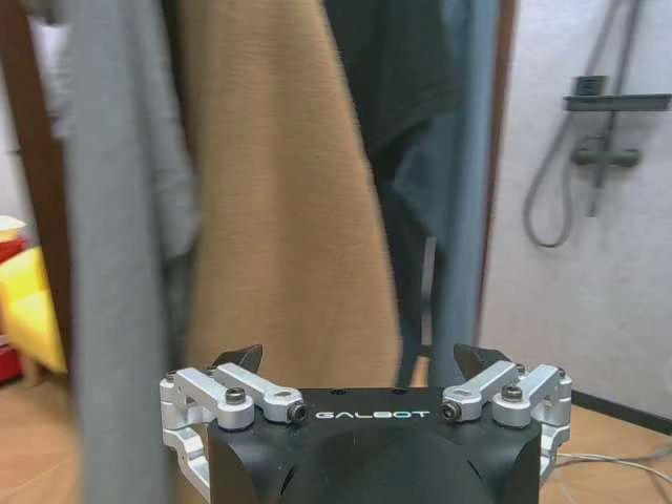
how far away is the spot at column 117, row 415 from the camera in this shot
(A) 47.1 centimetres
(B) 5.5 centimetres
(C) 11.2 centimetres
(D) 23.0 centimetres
D
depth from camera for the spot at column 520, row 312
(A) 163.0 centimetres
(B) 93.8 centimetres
A
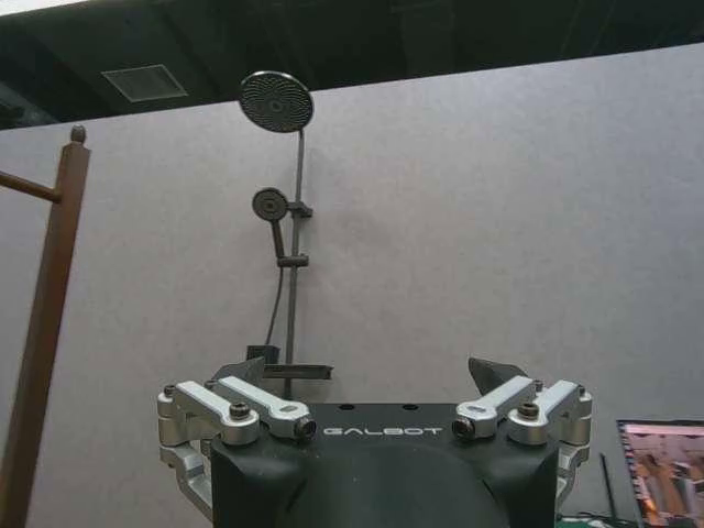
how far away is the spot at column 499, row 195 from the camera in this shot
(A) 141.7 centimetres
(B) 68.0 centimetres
A
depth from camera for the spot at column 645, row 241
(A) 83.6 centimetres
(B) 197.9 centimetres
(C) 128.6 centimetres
C
